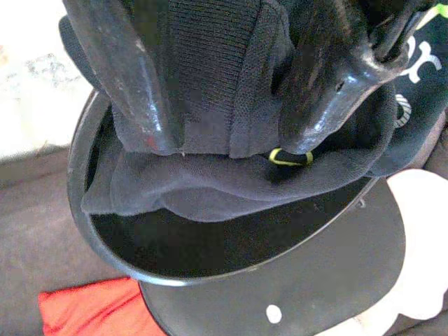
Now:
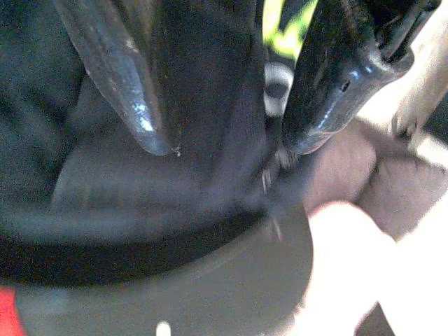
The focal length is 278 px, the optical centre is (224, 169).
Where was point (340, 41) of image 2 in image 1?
on the gripper
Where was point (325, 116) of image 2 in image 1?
on the gripper
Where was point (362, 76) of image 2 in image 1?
on the gripper
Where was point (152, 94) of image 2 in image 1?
on the gripper
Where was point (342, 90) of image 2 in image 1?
on the gripper
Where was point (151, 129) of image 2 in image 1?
on the gripper
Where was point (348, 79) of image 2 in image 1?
on the gripper
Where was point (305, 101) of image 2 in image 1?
on the gripper
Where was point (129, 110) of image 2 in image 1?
on the gripper
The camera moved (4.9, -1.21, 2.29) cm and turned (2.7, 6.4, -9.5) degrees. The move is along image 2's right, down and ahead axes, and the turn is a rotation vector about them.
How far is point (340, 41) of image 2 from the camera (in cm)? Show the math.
Match in image 1: it moves with the camera, so can't triangulate
Estimated depth ≈ 6.1 cm
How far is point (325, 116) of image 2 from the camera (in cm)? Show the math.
Match in image 1: it moves with the camera, so can't triangulate
Estimated depth ≈ 7.1 cm
